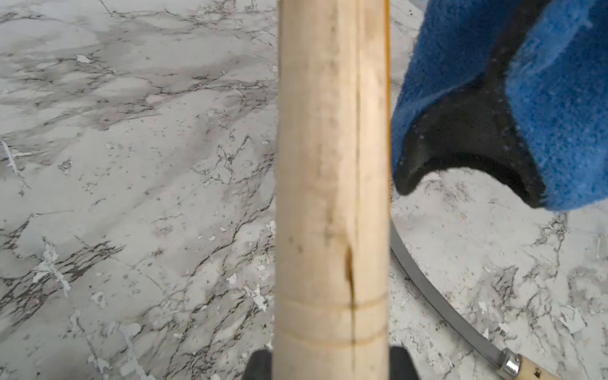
Input: Need depth of the surface at (x=367, y=269) from the camera. (in centimetres) Round it. Digits only.
Output: 7
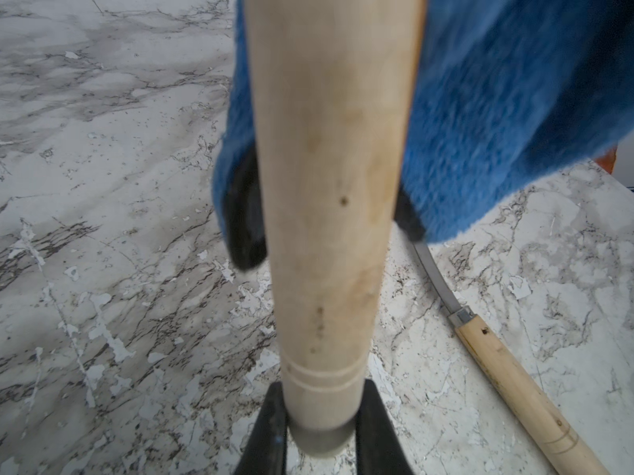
Input: Need depth of the surface at (x=254, y=388) from the camera. (in centimetres) Round it. Digits only.
Output: 16
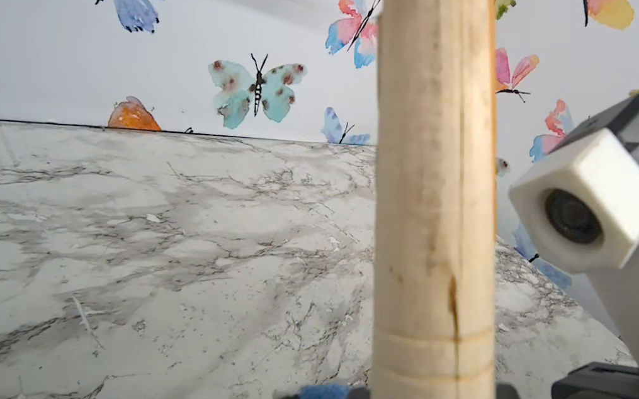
Input: Need depth of the surface at (x=83, y=122) from the camera. (in centimetres) Round it. Digits only.
Output: 53
